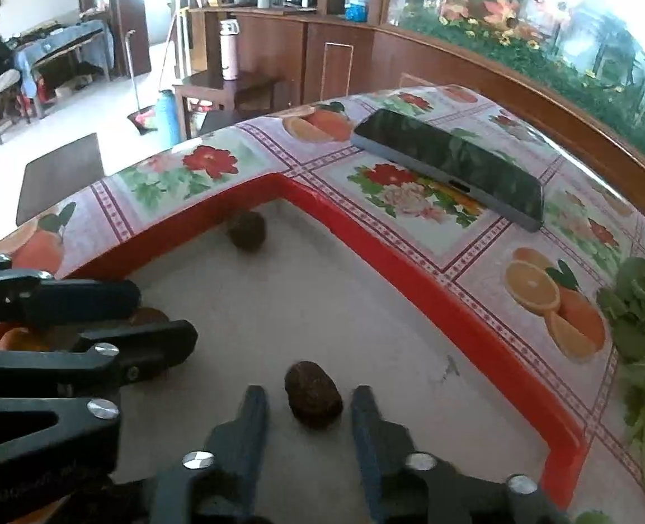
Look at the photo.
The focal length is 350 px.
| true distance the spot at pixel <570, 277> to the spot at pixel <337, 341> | 18 cm |
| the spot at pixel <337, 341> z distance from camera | 15 cm |
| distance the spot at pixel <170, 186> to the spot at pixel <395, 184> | 15 cm |
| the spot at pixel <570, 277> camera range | 20 cm |
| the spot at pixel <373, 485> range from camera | 7 cm |
